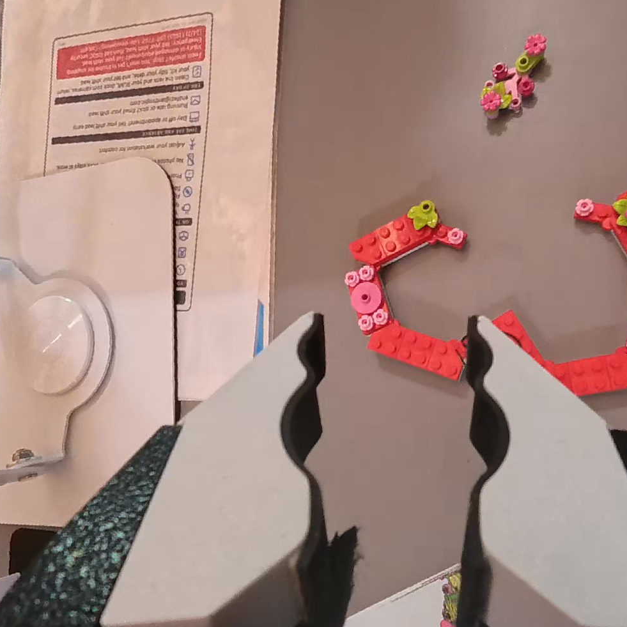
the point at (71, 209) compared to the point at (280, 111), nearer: The point at (280, 111)
